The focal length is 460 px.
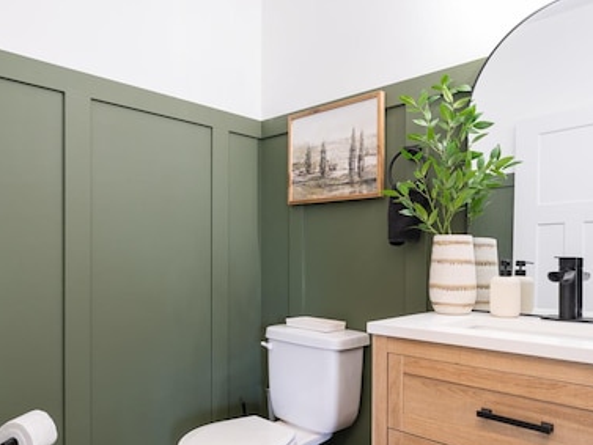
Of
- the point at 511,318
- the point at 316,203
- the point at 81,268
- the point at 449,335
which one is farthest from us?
the point at 316,203

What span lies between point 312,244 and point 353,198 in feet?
1.03

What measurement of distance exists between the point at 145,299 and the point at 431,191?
1.24 metres

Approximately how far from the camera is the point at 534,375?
3.33ft

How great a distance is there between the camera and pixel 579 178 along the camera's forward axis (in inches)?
56.4

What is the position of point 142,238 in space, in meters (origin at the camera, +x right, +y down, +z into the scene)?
(-0.64, 0.07, 1.96)

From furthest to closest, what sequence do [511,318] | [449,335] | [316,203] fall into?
[316,203] → [511,318] → [449,335]

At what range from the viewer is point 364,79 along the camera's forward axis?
203 cm

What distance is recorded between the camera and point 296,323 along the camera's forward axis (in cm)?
199

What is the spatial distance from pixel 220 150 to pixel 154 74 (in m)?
0.43

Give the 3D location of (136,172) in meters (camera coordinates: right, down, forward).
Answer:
(-0.66, -0.20, 1.96)

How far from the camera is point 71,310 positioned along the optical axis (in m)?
1.73

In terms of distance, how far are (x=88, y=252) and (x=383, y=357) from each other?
1190 mm

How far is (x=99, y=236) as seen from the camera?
1842mm

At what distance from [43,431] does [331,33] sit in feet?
6.30

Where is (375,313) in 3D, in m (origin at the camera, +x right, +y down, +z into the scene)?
(0.33, 0.39, 1.91)

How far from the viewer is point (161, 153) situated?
2.05 m

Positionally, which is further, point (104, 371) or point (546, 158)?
point (104, 371)

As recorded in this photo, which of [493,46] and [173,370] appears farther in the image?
[173,370]

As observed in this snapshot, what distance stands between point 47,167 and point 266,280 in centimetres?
110

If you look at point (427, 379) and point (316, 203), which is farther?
point (316, 203)

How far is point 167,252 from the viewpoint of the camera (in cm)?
204

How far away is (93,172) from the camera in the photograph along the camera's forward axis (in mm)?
1843
